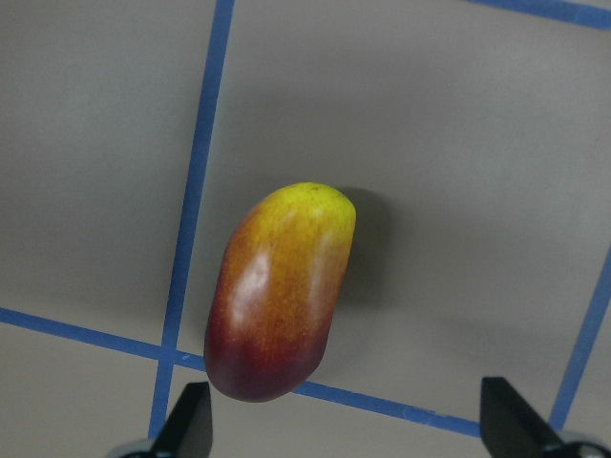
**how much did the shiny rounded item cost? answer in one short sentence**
i can't tell what it cost from the photo.

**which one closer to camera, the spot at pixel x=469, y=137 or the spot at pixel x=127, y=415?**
That would be the spot at pixel x=469, y=137.

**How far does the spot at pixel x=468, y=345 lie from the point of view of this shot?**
255 mm or so.

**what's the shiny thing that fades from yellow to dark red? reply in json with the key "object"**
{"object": "mango"}

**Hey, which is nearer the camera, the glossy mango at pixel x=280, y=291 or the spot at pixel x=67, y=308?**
Looks like the glossy mango at pixel x=280, y=291.

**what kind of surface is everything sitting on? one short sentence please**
it's a plain pale greyish surface marked with blue lines.

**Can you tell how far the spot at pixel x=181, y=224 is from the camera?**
I'd say 259 mm.

